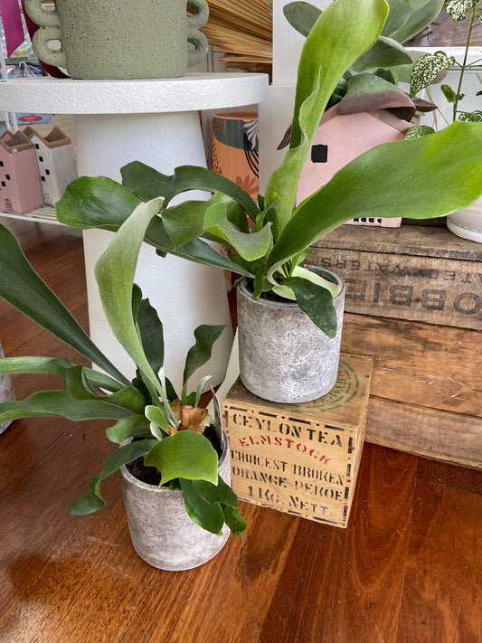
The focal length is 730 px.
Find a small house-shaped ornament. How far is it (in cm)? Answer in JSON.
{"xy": [346, 148], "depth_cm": 106.5}
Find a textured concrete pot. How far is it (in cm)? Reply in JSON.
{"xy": [169, 524], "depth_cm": 89.6}
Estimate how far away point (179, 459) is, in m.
0.770
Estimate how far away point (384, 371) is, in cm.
112.3
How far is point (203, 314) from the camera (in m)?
1.251
